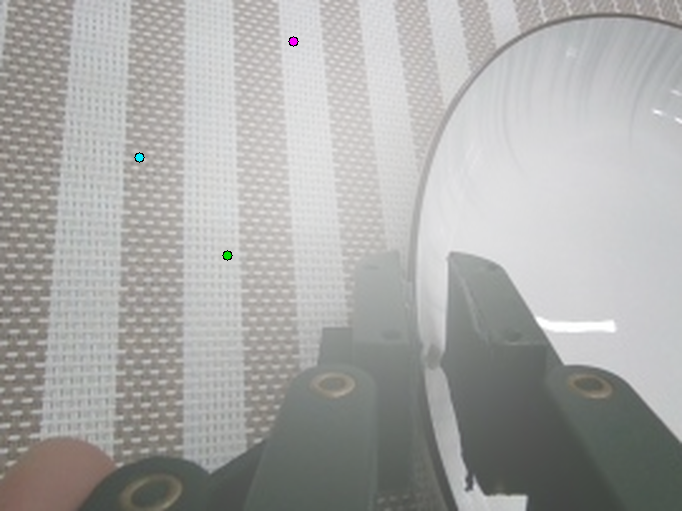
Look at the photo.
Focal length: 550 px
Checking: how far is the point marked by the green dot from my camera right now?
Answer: 4.5 inches.
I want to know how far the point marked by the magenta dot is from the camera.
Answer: 5.5 inches.
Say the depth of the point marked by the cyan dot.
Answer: 4.5 inches.
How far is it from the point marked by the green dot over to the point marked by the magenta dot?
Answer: 2.4 inches.
